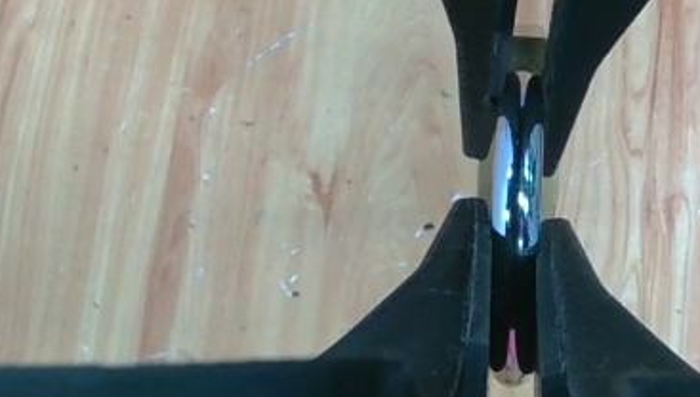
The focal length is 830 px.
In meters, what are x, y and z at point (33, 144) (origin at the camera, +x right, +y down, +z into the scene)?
(-0.135, -0.025, 0.393)

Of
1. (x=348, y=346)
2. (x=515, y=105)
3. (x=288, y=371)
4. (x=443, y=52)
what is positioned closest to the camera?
(x=288, y=371)

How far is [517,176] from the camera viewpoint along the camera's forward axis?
0.129 meters

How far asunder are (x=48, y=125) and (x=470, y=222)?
0.303 meters

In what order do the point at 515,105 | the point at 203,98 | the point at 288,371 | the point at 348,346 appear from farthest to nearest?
the point at 203,98 → the point at 515,105 → the point at 348,346 → the point at 288,371

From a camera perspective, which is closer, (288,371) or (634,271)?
(288,371)

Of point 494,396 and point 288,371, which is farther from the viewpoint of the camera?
point 494,396

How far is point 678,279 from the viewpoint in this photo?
0.310 metres

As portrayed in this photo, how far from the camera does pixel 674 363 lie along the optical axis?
0.268 feet

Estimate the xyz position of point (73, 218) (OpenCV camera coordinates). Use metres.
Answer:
(-0.114, 0.007, 0.382)

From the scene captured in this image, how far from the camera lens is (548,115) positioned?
0.452 ft

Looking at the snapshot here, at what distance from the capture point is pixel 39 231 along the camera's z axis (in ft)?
1.265

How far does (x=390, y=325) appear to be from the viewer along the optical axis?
0.092m

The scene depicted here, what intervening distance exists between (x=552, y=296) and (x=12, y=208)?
335mm

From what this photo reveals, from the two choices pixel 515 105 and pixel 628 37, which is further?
pixel 628 37

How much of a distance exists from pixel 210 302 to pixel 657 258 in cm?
18.2

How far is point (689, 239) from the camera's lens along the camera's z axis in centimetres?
31.1

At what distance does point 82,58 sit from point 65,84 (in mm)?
14

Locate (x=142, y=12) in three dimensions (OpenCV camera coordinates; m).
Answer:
(-0.091, -0.084, 0.389)

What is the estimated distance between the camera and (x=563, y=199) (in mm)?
326

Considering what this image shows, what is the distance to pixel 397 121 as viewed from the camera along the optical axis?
35.0 centimetres

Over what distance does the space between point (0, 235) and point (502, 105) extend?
0.307 meters

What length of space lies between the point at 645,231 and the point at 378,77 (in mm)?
129
